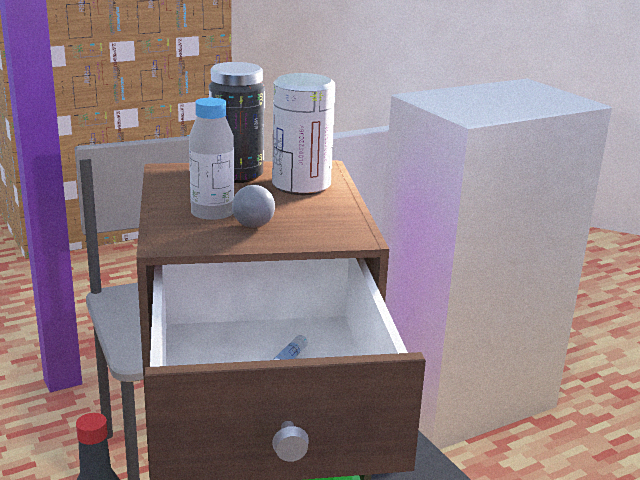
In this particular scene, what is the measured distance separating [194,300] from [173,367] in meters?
0.262

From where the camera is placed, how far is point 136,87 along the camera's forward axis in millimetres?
3311

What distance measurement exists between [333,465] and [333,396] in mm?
68

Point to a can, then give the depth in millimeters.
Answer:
[302, 133], 897 millimeters

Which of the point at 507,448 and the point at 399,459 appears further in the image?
the point at 507,448

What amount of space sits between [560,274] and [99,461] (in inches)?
68.09

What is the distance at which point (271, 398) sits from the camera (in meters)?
0.647

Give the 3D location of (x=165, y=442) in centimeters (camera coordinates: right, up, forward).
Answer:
(-11.9, -15.6, 64.9)

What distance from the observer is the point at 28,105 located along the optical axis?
2190 mm

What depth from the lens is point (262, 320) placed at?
2.994 ft

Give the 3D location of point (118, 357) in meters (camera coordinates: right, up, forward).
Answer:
(-0.455, -0.265, 1.906)

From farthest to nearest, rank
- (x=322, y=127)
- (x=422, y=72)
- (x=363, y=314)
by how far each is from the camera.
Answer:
(x=422, y=72)
(x=322, y=127)
(x=363, y=314)

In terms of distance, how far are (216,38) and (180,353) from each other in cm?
272.9

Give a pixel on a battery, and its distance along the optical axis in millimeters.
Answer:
(293, 348), 839 millimeters

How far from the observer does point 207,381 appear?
2.072ft

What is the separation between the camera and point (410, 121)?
2160 millimetres

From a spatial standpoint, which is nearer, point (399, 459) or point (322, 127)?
point (399, 459)

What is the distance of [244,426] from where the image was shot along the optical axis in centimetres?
65.4

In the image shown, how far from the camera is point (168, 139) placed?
210.1cm
